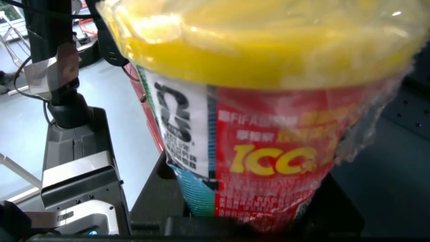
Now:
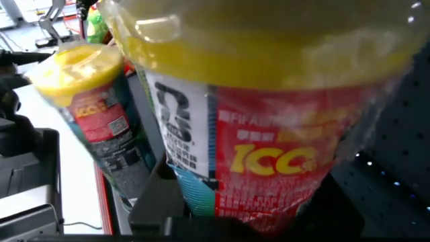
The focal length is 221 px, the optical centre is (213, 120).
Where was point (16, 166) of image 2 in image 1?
[75, 137]
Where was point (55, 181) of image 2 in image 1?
[111, 148]
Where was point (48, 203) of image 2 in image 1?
[110, 165]
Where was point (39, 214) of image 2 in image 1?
[104, 175]
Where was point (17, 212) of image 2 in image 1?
[85, 173]
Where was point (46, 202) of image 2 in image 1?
[108, 164]
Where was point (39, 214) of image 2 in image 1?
[103, 175]
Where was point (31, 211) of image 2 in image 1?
[96, 172]
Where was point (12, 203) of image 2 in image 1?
[79, 165]
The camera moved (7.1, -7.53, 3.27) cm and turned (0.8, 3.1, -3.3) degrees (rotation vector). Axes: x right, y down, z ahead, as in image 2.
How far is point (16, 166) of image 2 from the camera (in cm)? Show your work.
Same point in image 1: (75, 137)
Lens distortion: small
Without the rotation = (75, 137) rotated by (-0.8, -3.1, 3.3) degrees = (57, 132)
Disparity in x = 57 − 16 = 41 px
Pixels from centre = 57 − 213 = -156 px
Depth = (focal length × move right − pixels from centre × move ahead) / disparity = (221 × 7.1 − (-156) × 3.27) / 41 = (1569.1 − (-510.12)) / 41 = 2079.22 / 41 = 50.7 cm
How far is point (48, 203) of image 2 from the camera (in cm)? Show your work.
Same point in image 1: (110, 165)
Lens distortion: small
Without the rotation = (110, 165) rotated by (-0.8, -3.1, 3.3) degrees = (92, 163)
Disparity in x = 92 − 48 = 44 px
Pixels from centre = 92 − 213 = -121 px
Depth = (focal length × move right − pixels from centre × move ahead) / disparity = (221 × 7.1 − (-121) × 3.27) / 44 = (1569.1 − (-395.67)) / 44 = 1964.77 / 44 = 44.7 cm
